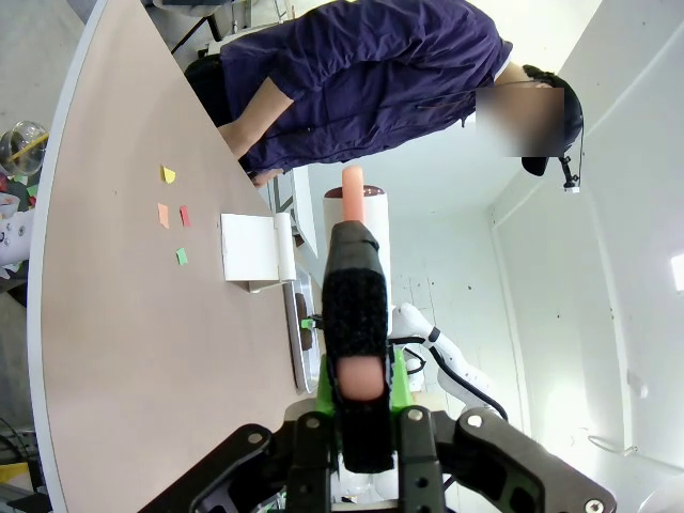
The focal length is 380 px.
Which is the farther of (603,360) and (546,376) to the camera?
(546,376)

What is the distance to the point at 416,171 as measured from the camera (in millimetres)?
3205

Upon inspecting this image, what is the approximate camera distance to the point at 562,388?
2.759 metres

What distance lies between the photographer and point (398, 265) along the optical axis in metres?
4.053

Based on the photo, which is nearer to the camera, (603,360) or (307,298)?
(307,298)

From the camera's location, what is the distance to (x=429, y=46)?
65.3 centimetres

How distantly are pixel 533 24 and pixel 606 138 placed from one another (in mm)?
851

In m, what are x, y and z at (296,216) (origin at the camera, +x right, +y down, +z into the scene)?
(-0.210, -0.240, 1.507)

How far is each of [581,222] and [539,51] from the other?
122.5 cm

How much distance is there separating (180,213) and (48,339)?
0.826ft

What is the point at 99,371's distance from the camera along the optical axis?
0.228m

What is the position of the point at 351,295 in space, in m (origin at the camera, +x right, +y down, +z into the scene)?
(0.000, 0.005, 0.096)

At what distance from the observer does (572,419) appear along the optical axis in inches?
102.20

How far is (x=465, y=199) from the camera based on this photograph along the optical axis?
12.021 feet

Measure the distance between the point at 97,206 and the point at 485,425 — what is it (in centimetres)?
29.4

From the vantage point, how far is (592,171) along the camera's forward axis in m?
2.146

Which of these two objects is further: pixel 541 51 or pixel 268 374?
pixel 541 51

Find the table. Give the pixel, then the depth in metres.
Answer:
(119,322), 0.264 metres
